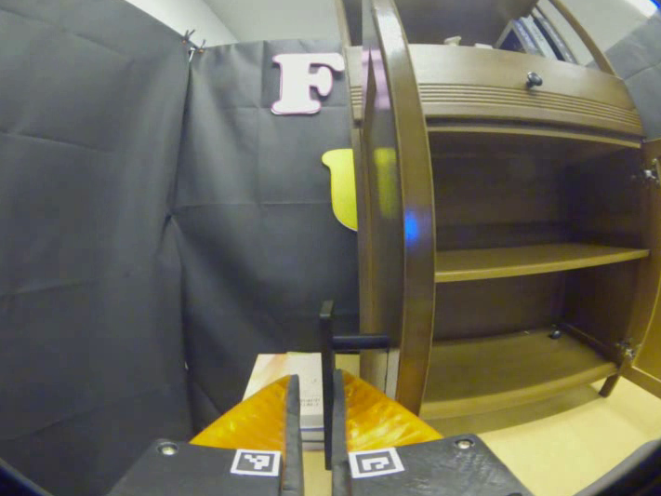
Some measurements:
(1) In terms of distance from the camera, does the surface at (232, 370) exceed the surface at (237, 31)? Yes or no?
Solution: no
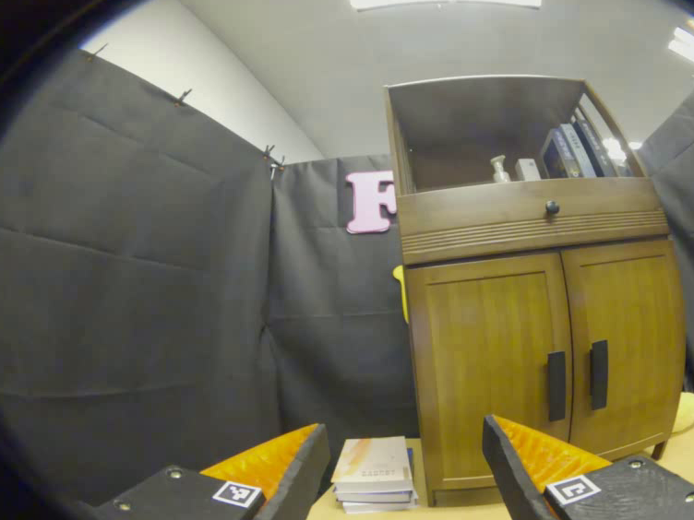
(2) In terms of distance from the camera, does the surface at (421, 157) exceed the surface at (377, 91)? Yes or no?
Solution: no
